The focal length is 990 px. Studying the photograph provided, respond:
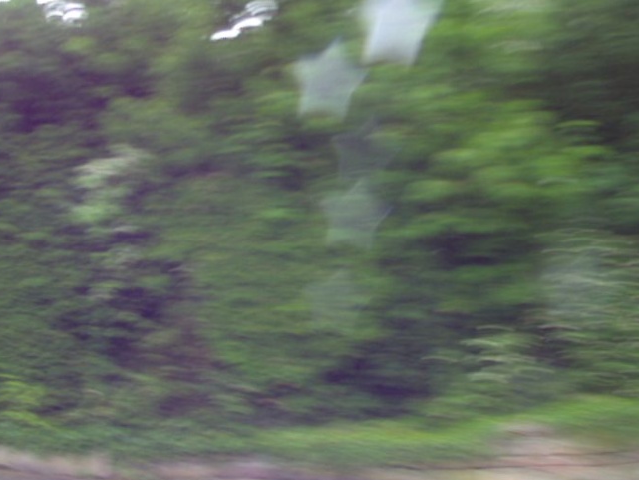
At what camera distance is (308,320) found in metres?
9.19

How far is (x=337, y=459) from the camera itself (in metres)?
8.68

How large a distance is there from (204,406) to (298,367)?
1.28 metres

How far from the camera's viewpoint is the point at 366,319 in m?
8.99

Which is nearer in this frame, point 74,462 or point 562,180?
point 562,180

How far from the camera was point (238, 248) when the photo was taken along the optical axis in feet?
31.7

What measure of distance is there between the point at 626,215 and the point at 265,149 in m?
3.21

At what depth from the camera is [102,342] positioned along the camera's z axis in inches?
424

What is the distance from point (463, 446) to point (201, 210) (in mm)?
3473

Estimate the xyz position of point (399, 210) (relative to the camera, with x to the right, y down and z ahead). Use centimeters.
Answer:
(68, -25, 913)

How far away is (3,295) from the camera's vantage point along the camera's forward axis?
11.5 metres

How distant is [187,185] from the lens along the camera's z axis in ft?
33.2

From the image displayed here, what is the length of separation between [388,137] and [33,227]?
4.44m

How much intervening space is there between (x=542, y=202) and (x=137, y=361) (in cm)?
435

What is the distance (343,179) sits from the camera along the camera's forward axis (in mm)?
9302

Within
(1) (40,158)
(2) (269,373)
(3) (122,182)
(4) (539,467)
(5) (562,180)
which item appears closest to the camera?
(4) (539,467)

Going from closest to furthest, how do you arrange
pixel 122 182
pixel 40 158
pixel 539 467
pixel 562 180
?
pixel 539 467, pixel 562 180, pixel 122 182, pixel 40 158

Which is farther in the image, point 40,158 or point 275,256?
point 40,158

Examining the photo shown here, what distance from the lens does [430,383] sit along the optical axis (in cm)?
947

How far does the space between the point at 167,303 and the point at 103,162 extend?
1580 millimetres

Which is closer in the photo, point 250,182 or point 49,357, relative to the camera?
point 250,182

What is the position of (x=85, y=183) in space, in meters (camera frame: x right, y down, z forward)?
(-2.61, -0.63, 10.95)

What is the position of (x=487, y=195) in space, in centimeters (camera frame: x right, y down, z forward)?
(140, -36, 893)
